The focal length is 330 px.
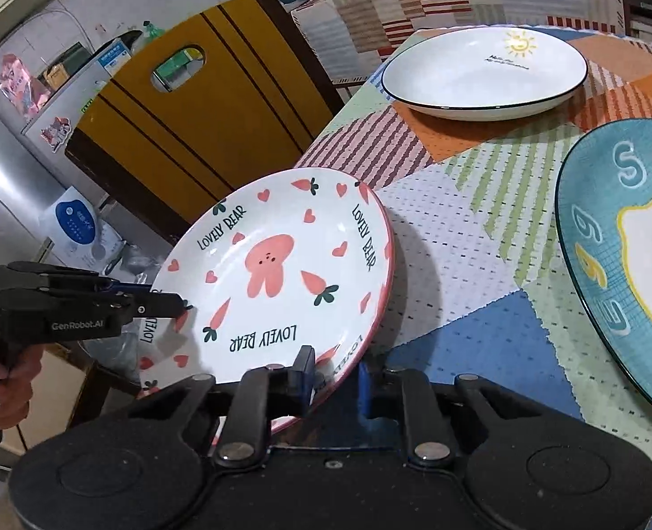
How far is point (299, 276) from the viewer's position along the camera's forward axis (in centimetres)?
22.3

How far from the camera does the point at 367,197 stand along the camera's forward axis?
194 millimetres

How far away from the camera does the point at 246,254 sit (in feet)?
0.86

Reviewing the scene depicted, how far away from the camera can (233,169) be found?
49.2 centimetres

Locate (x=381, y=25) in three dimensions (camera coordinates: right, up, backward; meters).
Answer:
(0.212, 0.960, -1.067)

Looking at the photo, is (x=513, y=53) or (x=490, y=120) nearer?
(x=490, y=120)

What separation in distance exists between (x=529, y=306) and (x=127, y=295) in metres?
0.25

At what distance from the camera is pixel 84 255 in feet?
3.80

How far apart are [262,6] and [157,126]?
0.880ft

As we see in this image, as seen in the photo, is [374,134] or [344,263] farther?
[374,134]

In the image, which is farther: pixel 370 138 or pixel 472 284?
pixel 370 138

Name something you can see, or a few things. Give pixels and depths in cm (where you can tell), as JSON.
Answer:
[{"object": "rabbit plate", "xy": [270, 266], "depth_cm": 24.3}, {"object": "sun", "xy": [521, 44], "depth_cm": 25.9}, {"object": "blue fried-egg plate", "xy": [640, 257]}]

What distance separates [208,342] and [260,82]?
43.3 cm

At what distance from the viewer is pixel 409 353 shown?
0.551 feet

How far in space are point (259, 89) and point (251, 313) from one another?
41.5 cm

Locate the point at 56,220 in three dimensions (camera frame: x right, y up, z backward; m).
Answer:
(-1.131, 0.202, -1.052)

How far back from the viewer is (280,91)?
50.2cm

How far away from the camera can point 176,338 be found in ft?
0.77
